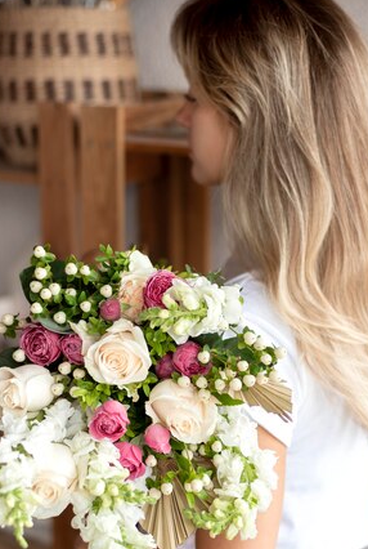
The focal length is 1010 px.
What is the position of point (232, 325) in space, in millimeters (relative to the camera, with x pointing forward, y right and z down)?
(994, 47, 50)

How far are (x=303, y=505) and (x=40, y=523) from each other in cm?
116

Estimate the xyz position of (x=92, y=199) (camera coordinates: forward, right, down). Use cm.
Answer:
(178, -16, -13)

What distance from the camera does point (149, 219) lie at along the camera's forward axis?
84.8 inches

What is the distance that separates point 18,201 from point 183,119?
3.59 ft

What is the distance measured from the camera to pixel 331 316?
3.84ft

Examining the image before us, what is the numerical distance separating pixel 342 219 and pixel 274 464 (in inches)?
13.2

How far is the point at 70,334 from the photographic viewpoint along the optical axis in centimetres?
97

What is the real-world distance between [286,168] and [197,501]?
0.43 metres

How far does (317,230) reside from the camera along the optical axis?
1.18m

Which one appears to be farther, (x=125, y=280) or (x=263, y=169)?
(x=263, y=169)

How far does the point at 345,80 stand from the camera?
47.8 inches

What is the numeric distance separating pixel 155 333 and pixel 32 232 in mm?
1541

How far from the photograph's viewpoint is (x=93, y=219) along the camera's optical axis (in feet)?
5.89

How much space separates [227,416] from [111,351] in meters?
0.13

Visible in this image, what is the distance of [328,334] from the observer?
116cm

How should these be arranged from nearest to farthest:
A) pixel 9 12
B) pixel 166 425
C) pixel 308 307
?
pixel 166 425 < pixel 308 307 < pixel 9 12

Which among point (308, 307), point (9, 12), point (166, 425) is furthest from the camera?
point (9, 12)

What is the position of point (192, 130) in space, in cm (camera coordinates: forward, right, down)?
(133, 1, -19)

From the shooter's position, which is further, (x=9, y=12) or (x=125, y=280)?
(x=9, y=12)

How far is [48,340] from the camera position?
3.16ft

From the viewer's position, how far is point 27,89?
75.0 inches

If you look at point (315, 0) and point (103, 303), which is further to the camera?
point (315, 0)
